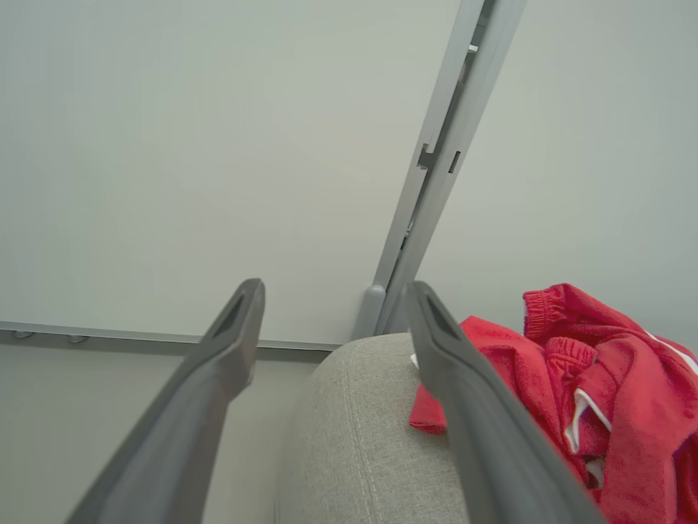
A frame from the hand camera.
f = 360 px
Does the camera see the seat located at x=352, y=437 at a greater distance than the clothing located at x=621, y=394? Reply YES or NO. YES
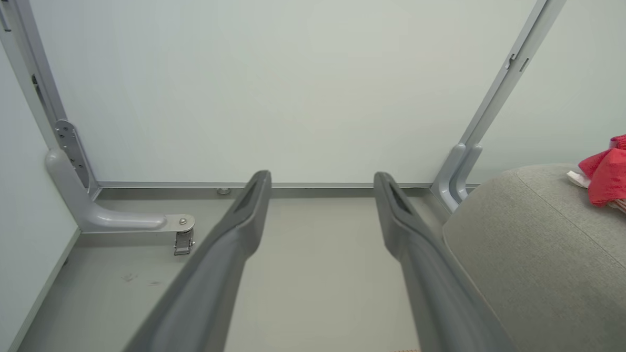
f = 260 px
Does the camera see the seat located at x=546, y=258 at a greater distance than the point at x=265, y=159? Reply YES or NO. NO
